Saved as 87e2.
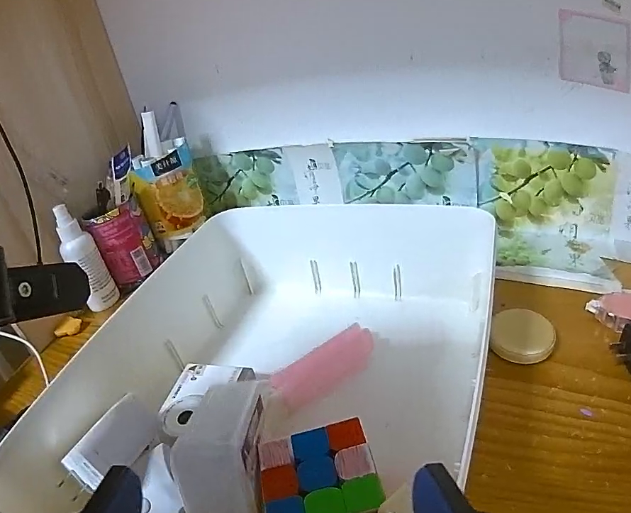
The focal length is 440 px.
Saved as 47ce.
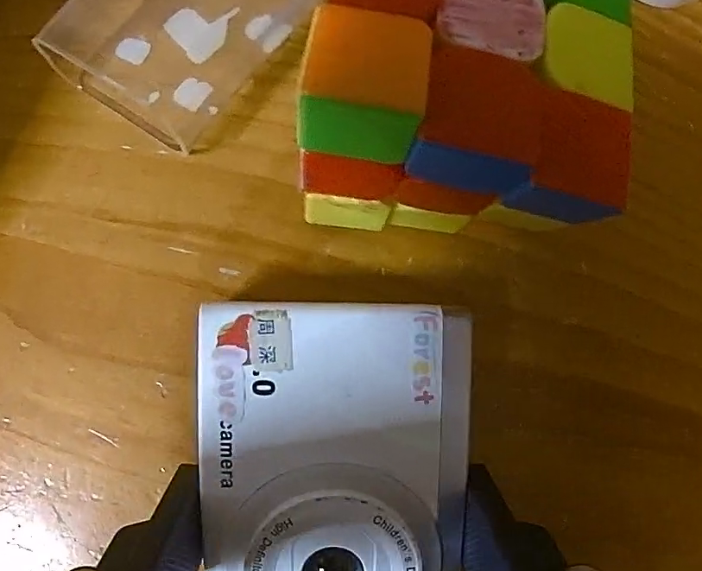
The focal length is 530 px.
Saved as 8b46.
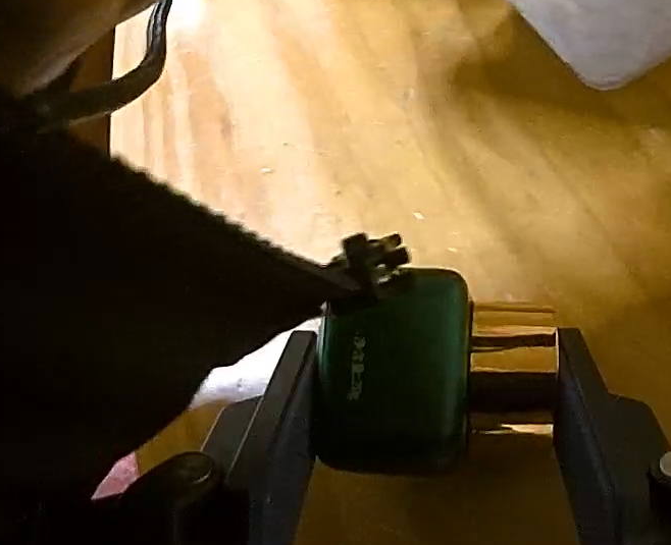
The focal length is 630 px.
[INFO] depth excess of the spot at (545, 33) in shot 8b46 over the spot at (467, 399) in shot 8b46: 45 mm.
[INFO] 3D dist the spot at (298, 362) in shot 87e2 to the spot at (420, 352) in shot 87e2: 92 mm.
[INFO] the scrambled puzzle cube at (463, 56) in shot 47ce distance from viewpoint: 69 mm.
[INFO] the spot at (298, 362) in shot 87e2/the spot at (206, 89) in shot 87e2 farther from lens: The spot at (206, 89) in shot 87e2.
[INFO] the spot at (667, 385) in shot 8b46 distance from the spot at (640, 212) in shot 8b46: 41 mm.
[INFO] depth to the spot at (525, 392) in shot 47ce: 124 mm.
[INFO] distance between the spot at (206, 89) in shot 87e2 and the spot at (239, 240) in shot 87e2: 225 mm.
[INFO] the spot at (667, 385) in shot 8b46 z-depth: 113 mm.
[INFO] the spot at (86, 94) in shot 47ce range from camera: 123 mm.
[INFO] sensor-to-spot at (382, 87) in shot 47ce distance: 65 mm.
